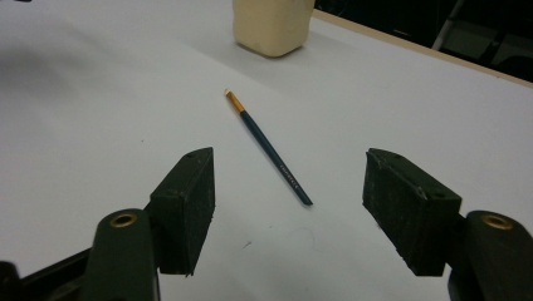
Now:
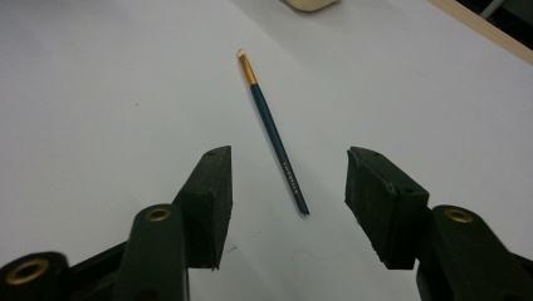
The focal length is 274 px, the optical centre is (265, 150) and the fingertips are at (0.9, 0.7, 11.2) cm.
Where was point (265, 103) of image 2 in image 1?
[255, 124]
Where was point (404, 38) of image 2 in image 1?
[365, 65]
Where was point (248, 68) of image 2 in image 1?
[235, 101]
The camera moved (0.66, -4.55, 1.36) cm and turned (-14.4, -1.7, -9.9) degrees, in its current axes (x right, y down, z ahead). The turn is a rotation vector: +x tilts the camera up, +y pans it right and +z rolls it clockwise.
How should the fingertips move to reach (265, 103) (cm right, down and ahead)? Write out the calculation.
Match in image 1: (255, 124)
Lens distortion: small
Corrected for the turn = (255, 124) rotated by (14.4, 1.7, 9.9) degrees = (274, 51)
Shift in y = 51 - 103 = -52 px
Pixels from centre = 51 - 150 = -99 px
Depth = (focal length * move down - pixels from centre * move ahead) / shift = (274 * (-4.55) - (-99) * 1.36) / (-52) = (-1246.7 - (-134.64)) / (-52) = -1112.06 / (-52) = 21.4 cm
Right of the camera = (x - centre x) * depth / focal length = (265 - 265) * 21.4 / 274 = 0.0 cm
Down from the camera = (y - centre y) * depth / focal length = (103 - 150) * 21.4 / 274 = -3.7 cm
Offset = (right, down, depth) - fingertips = (0.0, -3.7, 21.4) - (0.9, 0.7, 11.2) = (-0.9, -4.4, 10.2) cm
Would the fingertips close on that exact spot? no
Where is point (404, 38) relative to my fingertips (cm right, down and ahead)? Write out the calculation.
Match in image 1: (365, 65)
Lens distortion: small
Corrected for the turn = (365, 65) rotated by (14.4, 1.7, 9.9) degrees = (408, 3)
Shift in y = 3 - 38 = -35 px
Pixels from centre = 3 - 150 = -147 px
Depth = (focal length * move down - pixels from centre * move ahead) / shift = (274 * (-4.55) - (-147) * 1.36) / (-35) = (-1246.7 - (-199.92)) / (-35) = -1046.78 / (-35) = 29.9 cm
Right of the camera: about 15.2 cm
Down from the camera: about -12.4 cm
Offset = (right, down, depth) - fingertips = (15.2, -12.4, 29.9) - (0.9, 0.7, 11.2) = (14.3, -13.1, 18.7) cm
Would the fingertips close on that exact spot? no
